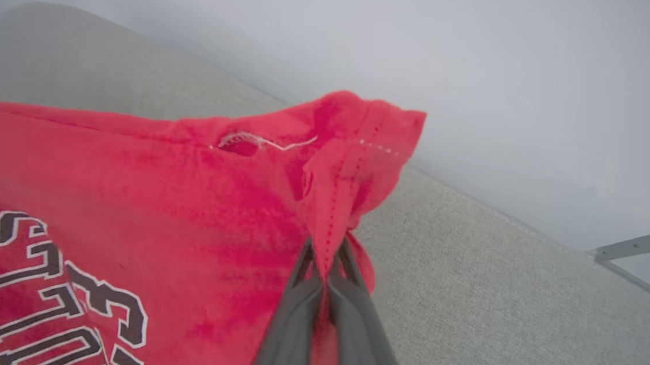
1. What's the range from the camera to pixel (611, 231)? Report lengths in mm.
415 millimetres
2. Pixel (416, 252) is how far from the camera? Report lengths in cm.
27.1 centimetres
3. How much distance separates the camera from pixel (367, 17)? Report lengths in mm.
318 millimetres
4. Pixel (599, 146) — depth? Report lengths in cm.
32.4 centimetres
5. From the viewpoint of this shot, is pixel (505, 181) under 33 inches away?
Yes
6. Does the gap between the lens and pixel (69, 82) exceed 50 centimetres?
No
